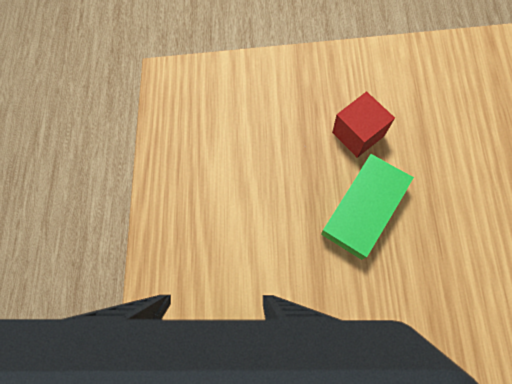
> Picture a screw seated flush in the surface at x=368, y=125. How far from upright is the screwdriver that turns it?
0°
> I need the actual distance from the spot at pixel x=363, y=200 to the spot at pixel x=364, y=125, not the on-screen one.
0.050 metres
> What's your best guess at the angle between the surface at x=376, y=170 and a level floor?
0°
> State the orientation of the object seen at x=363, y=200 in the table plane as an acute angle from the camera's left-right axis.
56°
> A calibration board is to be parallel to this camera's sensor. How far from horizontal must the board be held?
18°
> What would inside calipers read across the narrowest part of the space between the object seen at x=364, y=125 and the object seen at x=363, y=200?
0.007 metres
